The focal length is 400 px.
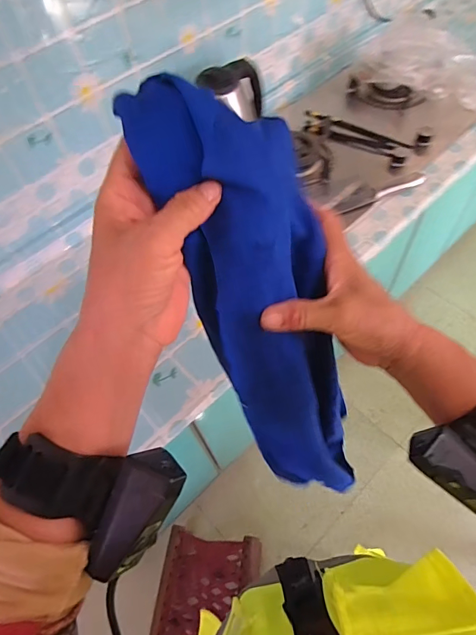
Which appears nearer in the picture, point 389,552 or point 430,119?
point 430,119

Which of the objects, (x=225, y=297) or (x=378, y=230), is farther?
(x=378, y=230)

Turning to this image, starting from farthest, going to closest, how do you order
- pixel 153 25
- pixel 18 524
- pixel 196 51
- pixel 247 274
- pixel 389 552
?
pixel 389 552 → pixel 196 51 → pixel 153 25 → pixel 247 274 → pixel 18 524

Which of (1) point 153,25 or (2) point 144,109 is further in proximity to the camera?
(1) point 153,25

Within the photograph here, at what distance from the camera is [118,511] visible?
21.8 centimetres

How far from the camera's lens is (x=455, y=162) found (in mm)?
965

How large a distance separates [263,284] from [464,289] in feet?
5.75

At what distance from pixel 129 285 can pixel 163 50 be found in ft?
2.63

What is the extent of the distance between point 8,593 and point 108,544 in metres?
0.05

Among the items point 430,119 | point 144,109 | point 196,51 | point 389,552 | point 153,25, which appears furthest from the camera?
point 389,552

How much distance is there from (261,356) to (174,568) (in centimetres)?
98.1

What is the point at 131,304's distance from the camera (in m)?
0.22

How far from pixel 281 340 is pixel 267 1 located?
3.138 ft

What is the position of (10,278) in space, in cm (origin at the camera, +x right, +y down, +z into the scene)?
(-47.1, -8.2, 83.6)

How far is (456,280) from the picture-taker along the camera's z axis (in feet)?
5.81

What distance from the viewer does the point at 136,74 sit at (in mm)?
791

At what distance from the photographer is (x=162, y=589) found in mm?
1037

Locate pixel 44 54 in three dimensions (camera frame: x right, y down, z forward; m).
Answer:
(-0.324, -0.440, 0.675)

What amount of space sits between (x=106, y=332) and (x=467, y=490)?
26.0 centimetres

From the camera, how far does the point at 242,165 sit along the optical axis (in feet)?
0.80

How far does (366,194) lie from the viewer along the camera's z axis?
89.5cm

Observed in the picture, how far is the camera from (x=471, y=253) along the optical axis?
1.88m

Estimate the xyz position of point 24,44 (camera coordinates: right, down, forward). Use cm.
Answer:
(-34.2, -43.6, 64.7)
